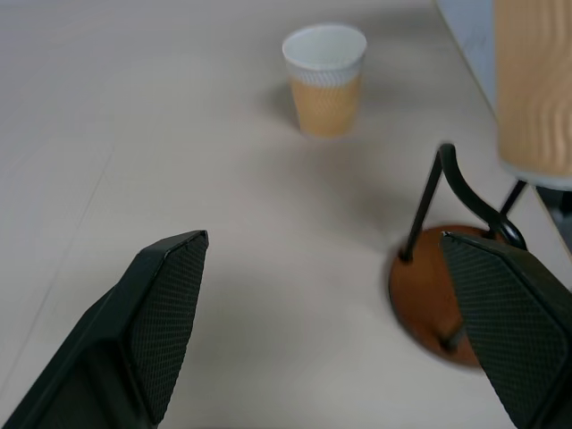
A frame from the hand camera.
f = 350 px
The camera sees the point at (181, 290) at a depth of eight centimetres.
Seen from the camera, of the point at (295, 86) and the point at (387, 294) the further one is the point at (295, 86).
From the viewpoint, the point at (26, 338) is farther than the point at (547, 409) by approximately twenty centimetres.
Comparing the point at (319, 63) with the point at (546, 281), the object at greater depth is the point at (319, 63).
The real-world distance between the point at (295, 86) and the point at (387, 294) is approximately nineteen centimetres.
